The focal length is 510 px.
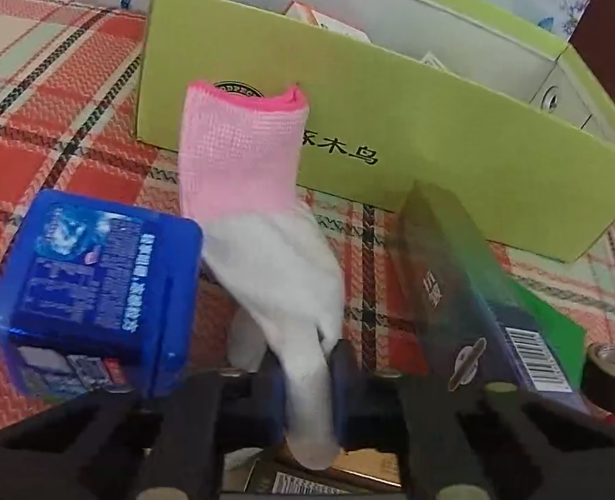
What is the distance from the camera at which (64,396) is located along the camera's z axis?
14.8 cm

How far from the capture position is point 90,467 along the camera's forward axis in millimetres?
67

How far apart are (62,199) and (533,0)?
360 millimetres

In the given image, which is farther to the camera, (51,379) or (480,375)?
(480,375)

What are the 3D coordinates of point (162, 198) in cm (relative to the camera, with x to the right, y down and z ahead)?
(-6.7, -2.4, 23.1)

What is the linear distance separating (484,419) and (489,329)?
0.266 feet

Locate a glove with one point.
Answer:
(267, 243)

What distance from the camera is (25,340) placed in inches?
4.74

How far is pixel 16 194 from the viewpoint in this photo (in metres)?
0.203

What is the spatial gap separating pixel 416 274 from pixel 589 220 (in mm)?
130

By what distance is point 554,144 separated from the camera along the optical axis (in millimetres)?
232

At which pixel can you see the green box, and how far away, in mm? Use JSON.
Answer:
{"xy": [387, 120], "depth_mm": 230}

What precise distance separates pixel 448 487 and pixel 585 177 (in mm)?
237

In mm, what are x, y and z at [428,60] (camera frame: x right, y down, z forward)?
(88, -138, 348)

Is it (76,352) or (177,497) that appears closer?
(177,497)

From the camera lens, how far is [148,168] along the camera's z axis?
0.784 ft

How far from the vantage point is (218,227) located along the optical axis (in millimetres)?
163

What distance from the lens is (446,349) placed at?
184 mm
